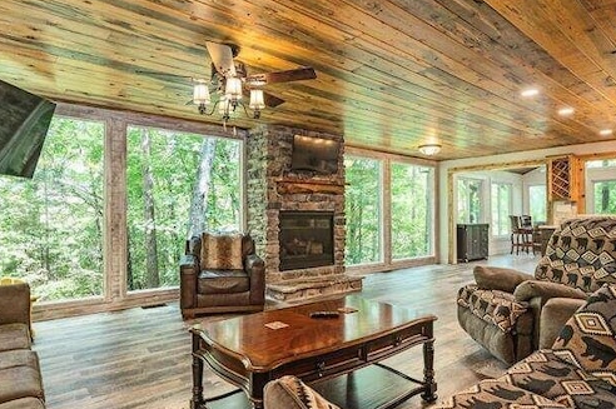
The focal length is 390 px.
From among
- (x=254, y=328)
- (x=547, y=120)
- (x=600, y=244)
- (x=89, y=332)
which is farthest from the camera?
(x=547, y=120)

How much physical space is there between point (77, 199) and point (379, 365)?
3853 mm

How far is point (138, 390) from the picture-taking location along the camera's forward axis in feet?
8.13

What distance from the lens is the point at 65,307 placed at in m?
4.26

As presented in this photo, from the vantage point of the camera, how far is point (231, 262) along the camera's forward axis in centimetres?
478

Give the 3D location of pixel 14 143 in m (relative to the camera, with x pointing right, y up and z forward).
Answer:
(-2.57, 0.54, 3.32)

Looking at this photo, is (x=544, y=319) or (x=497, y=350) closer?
(x=544, y=319)

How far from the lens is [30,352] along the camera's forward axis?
6.25 feet

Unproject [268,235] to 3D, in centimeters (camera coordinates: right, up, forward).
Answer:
(-57, -45, 548)

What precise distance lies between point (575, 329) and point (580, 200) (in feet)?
21.3

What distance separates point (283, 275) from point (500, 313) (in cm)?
328

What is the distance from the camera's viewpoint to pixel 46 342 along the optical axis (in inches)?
134

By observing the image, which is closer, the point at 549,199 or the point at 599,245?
the point at 599,245

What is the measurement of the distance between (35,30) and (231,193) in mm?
3386

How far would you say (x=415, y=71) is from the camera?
3.48 meters

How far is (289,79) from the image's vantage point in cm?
276

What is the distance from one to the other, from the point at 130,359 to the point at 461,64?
3.61 metres

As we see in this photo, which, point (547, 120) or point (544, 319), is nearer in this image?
point (544, 319)

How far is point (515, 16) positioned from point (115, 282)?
4697 mm

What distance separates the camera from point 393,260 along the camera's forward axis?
809 cm

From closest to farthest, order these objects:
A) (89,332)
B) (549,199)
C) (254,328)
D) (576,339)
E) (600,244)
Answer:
(576,339), (254,328), (600,244), (89,332), (549,199)

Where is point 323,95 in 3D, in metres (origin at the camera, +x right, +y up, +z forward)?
(0.16, 1.15, 4.16)

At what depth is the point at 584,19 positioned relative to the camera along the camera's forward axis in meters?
2.57
